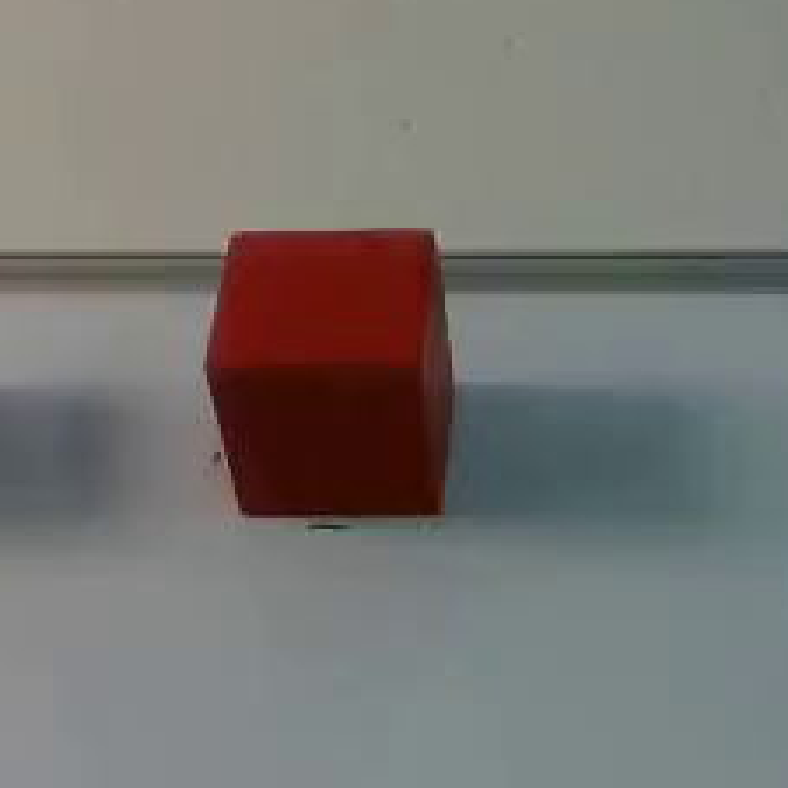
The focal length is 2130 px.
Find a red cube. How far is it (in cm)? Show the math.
Position in the image: (327, 372)
Edges: (327, 232), (327, 516)
Span in pixels = 516 − 232 = 284 px
Physical span ≈ 6.7 cm
Distance from the camera = focal length × physical span / span in pixels = 2130 × 6.7 / 284 = 50.2 cm
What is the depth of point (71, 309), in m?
0.579
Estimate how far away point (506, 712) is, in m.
0.479
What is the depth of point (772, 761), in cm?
46.9
